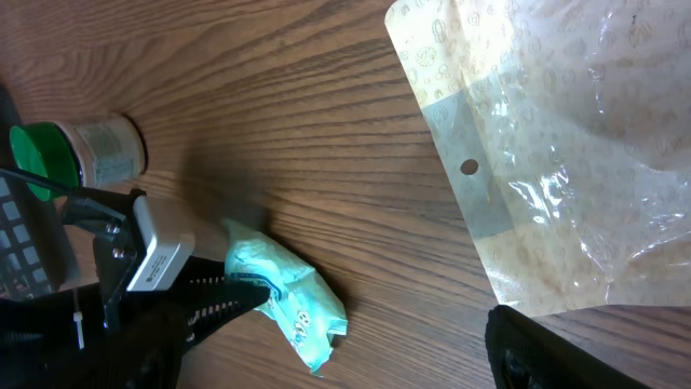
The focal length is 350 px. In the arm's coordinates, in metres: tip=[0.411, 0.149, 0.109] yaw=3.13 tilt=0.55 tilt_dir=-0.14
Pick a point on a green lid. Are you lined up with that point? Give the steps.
Green lid: at (41, 150)
Spot straight below the gripper: (457, 193)
Gap right in the picture ≈ -0.308 m
Gap up in the picture ≈ -0.002 m
Picture right, in the arm's axes = (cos(yaw), sin(yaw)) = (cos(3.13), sin(3.13)) = (-1.000, 0.012)
Picture up, in the arm's axes = (-sin(yaw), cos(yaw)) = (-0.012, -1.000)
Move = gap right × picture right + gap up × picture up = -0.308 × (-1.000, 0.012) + (-0.002) × (-0.012, -1.000) = (0.308, -0.002) m
Goal = tip + move = (0.411, 0.149) + (0.308, -0.002) = (0.719, 0.147) m
Distance to move = √(0.308² + (-0.002)²) = 0.308 m
Lined up (within 0.02 m)? 0.308 ≥ 0.02, so no
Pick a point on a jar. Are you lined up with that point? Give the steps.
Jar: at (84, 155)
Spot straight below the gripper: (457, 193)
Gap right in the picture ≈ -0.303 m
Gap up in the picture ≈ -0.011 m, ignoring height (the point only appears above the landing spot because of the viewpoint)
Picture right, in the arm's axes = (cos(yaw), sin(yaw)) = (cos(3.13), sin(3.13)) = (-1.000, 0.012)
Picture up, in the arm's axes = (-sin(yaw), cos(yaw)) = (-0.012, -1.000)
Move = gap right × picture right + gap up × picture up = -0.303 × (-1.000, 0.012) + (-0.011) × (-0.012, -1.000) = (0.303, 0.007) m
Goal = tip + move = (0.411, 0.149) + (0.303, 0.007) = (0.714, 0.156) m
Distance to move = √(0.303² + 0.007²) = 0.303 m
Lined up (within 0.02 m)? 0.303 ≥ 0.02, so no
